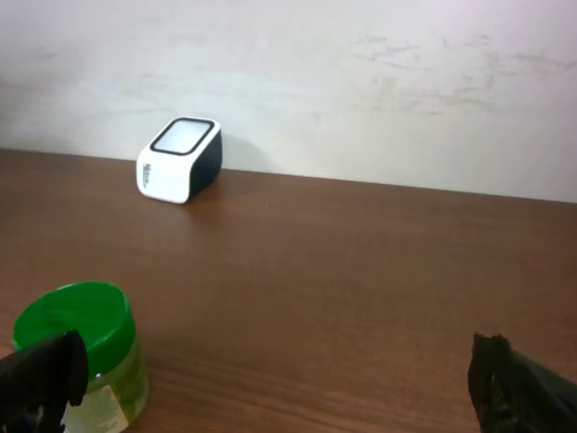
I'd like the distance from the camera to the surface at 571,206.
22.6 in
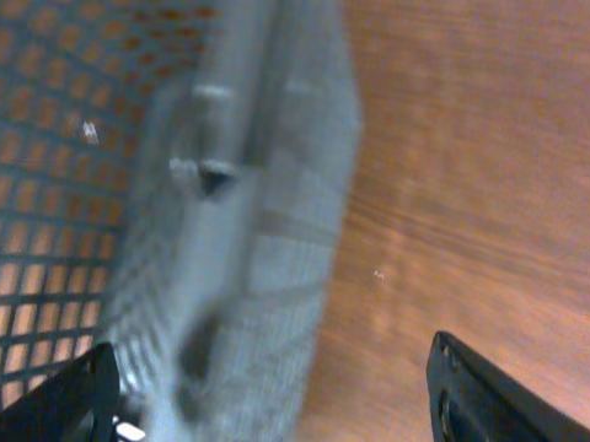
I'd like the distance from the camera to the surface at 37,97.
12.3 in
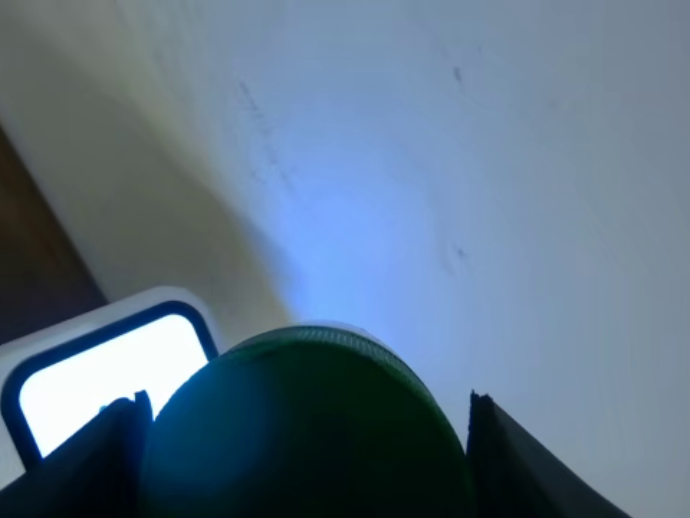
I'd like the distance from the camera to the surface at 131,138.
8.9 in
